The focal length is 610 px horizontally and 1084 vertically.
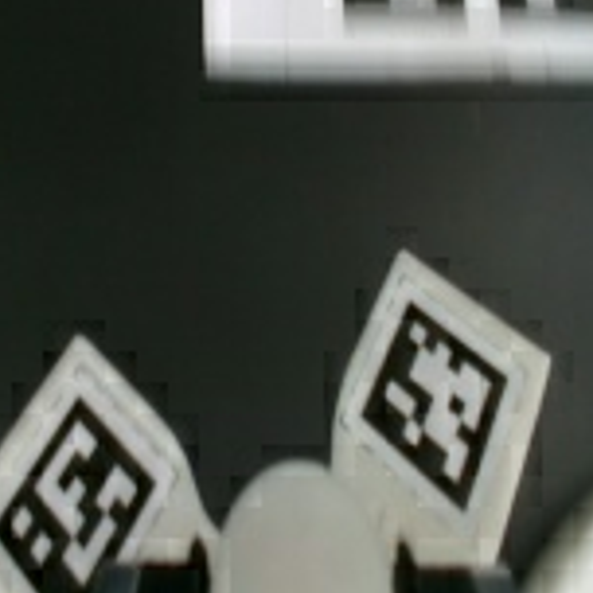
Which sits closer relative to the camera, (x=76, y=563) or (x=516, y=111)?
(x=76, y=563)

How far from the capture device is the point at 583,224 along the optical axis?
9.20 inches

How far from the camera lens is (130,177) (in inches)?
8.08

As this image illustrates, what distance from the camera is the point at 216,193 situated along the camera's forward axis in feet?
0.689

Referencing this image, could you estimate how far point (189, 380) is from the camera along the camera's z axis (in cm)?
20.1

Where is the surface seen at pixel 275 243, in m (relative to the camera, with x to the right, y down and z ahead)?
(-0.007, -0.010, 0.212)

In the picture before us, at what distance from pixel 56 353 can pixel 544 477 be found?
167mm

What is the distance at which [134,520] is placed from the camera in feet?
0.312

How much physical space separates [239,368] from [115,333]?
1.63 inches

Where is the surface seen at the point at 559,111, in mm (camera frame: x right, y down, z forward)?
(99, -39, 237)

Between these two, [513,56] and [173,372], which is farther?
[513,56]

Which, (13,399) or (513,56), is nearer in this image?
(13,399)

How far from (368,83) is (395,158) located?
1.8 cm

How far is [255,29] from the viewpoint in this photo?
219mm

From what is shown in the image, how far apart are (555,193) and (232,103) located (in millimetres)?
121

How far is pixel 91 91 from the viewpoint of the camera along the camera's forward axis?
0.676 ft

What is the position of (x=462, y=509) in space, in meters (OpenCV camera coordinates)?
(0.025, 0.018, 0.096)

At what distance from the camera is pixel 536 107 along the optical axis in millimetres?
236

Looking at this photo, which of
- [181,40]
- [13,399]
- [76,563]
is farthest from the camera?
[181,40]

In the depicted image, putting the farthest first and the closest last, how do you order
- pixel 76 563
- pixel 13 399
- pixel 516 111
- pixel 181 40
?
pixel 516 111 → pixel 181 40 → pixel 13 399 → pixel 76 563

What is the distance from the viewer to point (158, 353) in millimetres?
201

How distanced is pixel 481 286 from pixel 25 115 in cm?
16.1

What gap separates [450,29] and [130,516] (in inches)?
7.01
